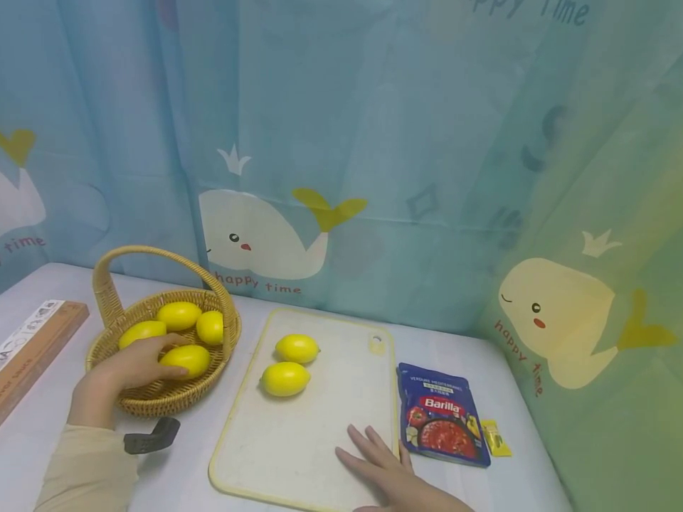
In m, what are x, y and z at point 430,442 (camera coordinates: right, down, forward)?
(0.133, 0.312, 0.518)

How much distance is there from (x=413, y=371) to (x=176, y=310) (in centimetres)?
44.9

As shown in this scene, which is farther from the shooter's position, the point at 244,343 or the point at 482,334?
the point at 482,334

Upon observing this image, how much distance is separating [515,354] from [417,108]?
0.580m

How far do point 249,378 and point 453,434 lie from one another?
1.110 feet

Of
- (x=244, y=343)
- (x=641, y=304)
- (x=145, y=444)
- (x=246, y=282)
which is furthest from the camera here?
(x=246, y=282)

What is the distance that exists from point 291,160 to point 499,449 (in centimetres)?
59.2

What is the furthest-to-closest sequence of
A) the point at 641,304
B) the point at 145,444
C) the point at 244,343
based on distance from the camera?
the point at 244,343 → the point at 641,304 → the point at 145,444

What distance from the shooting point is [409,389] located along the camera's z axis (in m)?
0.597

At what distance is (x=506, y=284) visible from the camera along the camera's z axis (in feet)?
2.246

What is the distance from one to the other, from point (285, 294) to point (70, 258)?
48.4cm

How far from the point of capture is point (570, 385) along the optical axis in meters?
0.564

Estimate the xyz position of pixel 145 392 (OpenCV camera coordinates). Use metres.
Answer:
(-0.300, 0.232, 0.500)

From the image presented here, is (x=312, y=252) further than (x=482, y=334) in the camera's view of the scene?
No

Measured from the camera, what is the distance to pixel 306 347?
59.5 centimetres

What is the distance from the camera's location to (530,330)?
656mm

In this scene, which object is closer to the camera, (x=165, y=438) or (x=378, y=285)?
(x=165, y=438)

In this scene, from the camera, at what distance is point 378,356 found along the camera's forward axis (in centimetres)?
65.2

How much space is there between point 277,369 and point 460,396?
1.070 feet

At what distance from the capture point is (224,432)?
0.477m

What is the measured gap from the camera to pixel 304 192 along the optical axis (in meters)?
0.523

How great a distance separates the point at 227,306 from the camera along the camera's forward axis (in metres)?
0.449

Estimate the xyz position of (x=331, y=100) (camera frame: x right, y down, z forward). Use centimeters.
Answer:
(-1.3, -22.5, 43.9)
